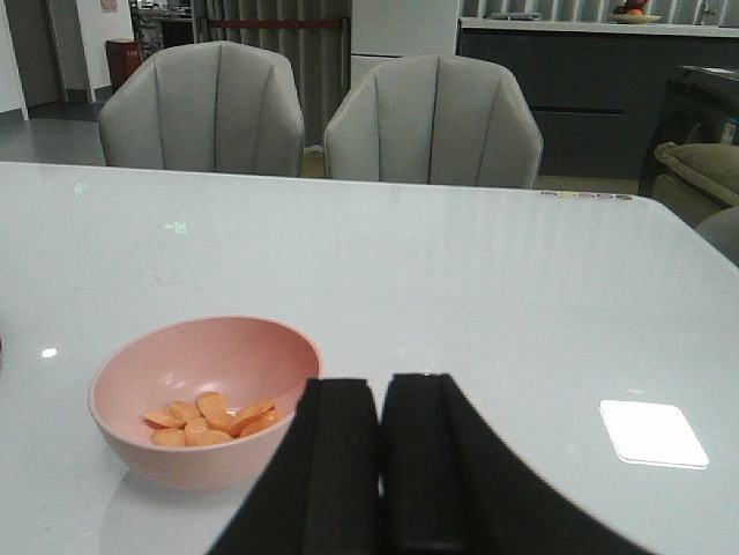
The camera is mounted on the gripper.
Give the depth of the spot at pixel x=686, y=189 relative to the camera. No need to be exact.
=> Close to 142cm.
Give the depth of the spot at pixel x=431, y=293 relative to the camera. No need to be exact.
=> Close to 57cm.
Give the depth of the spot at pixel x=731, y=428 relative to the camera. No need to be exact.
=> Close to 40cm.
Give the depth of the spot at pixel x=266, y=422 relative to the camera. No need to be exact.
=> Close to 36cm.
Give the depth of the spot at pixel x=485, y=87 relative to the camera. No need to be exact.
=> Close to 126cm.
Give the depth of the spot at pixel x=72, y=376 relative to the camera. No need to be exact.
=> Close to 43cm.
